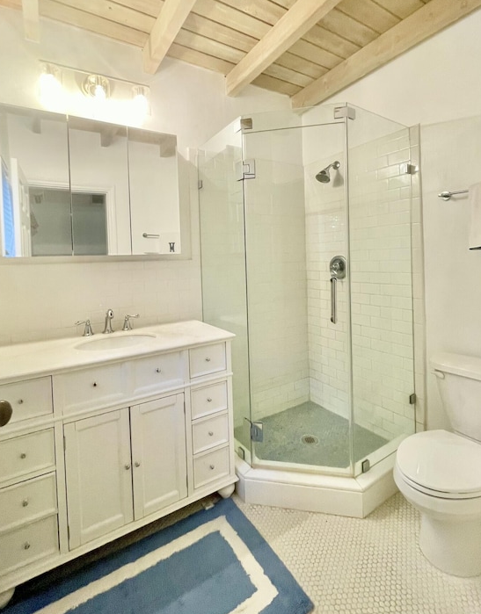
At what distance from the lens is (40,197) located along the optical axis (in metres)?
1.55

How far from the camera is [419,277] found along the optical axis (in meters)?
1.93

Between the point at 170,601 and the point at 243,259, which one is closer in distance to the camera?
the point at 170,601

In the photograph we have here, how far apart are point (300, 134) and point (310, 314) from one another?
136cm

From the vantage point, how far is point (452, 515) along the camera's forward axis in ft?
4.13

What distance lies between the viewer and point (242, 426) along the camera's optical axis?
2004 millimetres

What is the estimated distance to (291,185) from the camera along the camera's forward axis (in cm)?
236

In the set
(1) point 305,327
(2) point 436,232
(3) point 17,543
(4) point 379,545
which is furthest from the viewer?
(1) point 305,327

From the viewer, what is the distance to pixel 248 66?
1.95 meters

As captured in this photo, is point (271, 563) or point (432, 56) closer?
point (271, 563)

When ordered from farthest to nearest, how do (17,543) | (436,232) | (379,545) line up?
(436,232) > (379,545) > (17,543)

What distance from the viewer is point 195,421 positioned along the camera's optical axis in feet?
5.30

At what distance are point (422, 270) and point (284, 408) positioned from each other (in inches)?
53.7

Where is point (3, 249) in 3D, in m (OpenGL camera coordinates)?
(-1.19, 0.29, -1.49)

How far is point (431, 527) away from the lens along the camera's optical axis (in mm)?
1419

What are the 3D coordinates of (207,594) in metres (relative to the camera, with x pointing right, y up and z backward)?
(-0.13, -1.12, -1.27)

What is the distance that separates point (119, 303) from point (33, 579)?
1.28m

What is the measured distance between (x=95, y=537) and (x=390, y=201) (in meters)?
2.38

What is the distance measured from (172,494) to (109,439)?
1.48ft

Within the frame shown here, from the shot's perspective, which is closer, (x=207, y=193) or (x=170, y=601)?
(x=170, y=601)

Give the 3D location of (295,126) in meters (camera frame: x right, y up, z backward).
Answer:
(0.36, 1.20, -2.04)

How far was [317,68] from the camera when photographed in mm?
2157

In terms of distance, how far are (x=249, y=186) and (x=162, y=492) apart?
1805 mm
